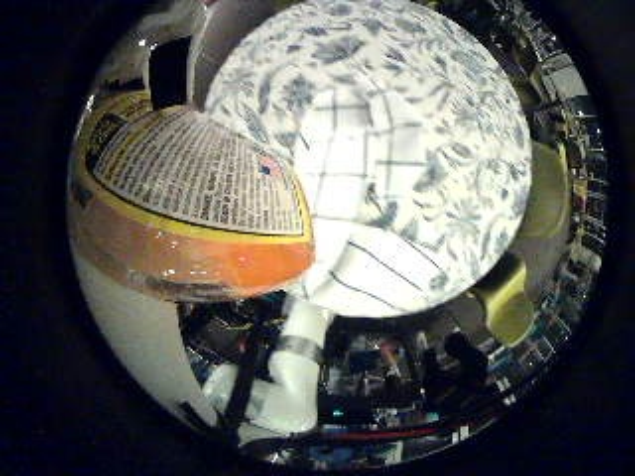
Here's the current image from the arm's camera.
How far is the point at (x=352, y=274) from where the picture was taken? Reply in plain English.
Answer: From the viewpoint of this photo, the point at (x=352, y=274) is 19 cm away.
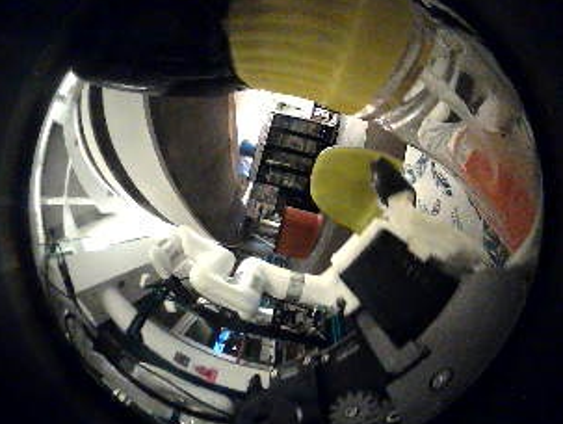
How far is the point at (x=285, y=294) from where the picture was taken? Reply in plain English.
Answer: From the viewpoint of this photo, the point at (x=285, y=294) is 38 cm away.
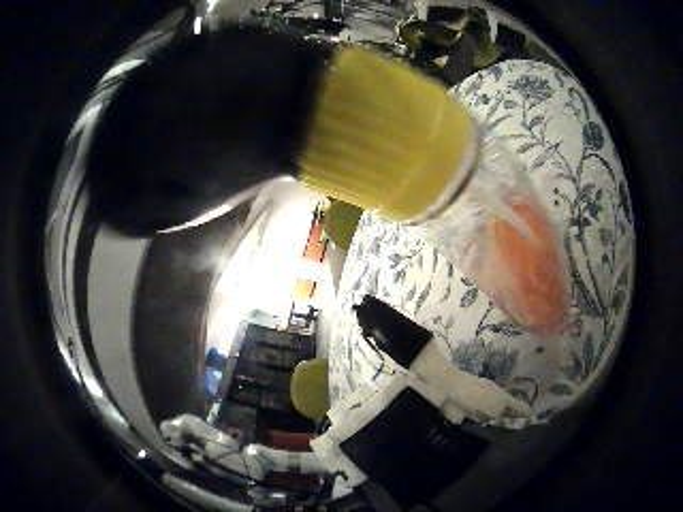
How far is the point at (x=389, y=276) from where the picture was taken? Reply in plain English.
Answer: From the viewpoint of this photo, the point at (x=389, y=276) is 34 cm away.
